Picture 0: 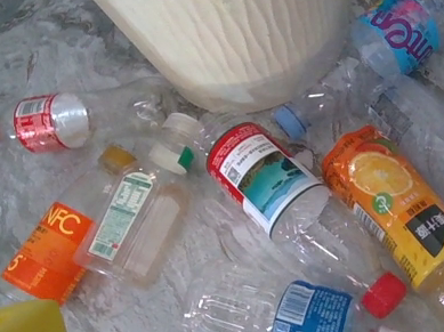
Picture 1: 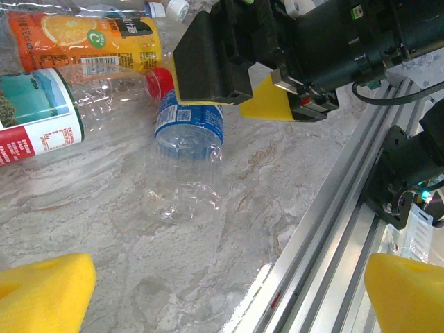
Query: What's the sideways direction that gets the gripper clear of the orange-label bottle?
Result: right
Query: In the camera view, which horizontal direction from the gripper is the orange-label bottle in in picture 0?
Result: right
